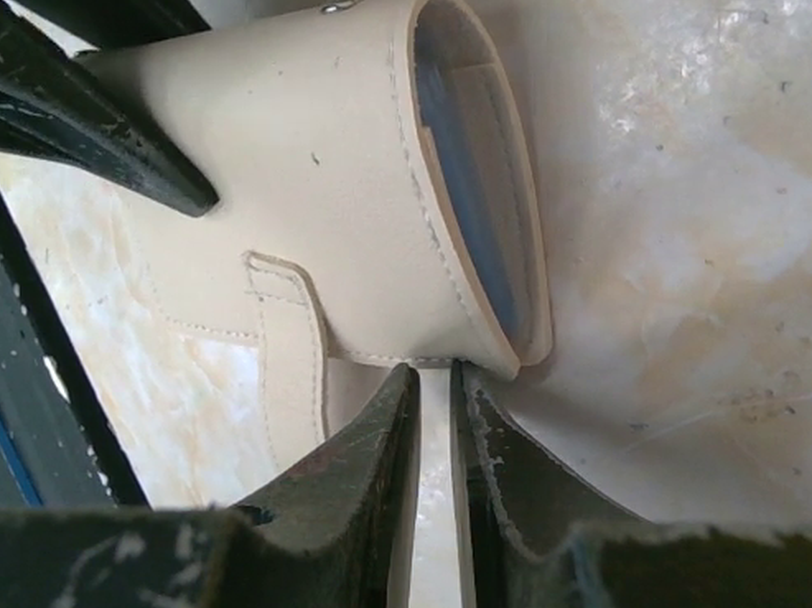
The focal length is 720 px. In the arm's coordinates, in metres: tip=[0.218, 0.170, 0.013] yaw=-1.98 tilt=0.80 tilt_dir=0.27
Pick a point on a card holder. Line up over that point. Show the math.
Card holder: at (333, 175)
Spot straight below the gripper: (436, 376)
Error right in the picture ≈ -0.006 m
Error up in the picture ≈ 0.044 m
Picture right, in the arm's axes = (cos(yaw), sin(yaw)) = (cos(-1.98), sin(-1.98)) = (-0.398, -0.917)
Picture up, in the arm's axes = (-sin(yaw), cos(yaw)) = (0.917, -0.398)
Move = error right × picture right + error up × picture up = -0.006 × (-0.398, -0.917) + 0.044 × (0.917, -0.398) = (0.043, -0.012) m
Target = tip + move = (0.218, 0.170) + (0.043, -0.012) = (0.261, 0.158) m
Distance to move = √(0.043² + (-0.012)²) = 0.045 m
Lined up already (within 0.02 m)? 0.045 ≥ 0.02, so no
